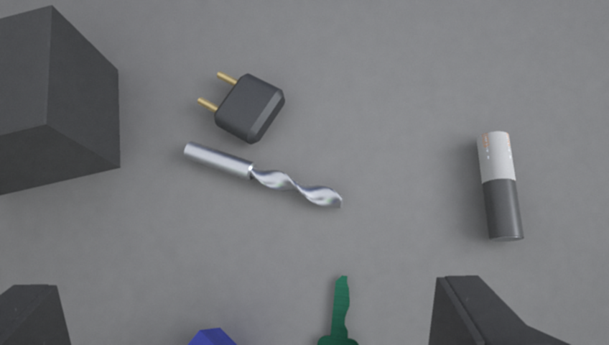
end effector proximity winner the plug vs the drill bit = drill bit
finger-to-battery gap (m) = 0.137
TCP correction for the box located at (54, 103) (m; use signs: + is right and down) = -0.098, -0.031
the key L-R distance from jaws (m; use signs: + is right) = +0.030
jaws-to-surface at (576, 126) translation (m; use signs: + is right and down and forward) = +0.151, -0.017, +0.116
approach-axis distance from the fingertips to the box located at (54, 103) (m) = 0.109
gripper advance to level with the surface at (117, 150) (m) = 0.146
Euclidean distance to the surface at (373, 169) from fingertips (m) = 0.129
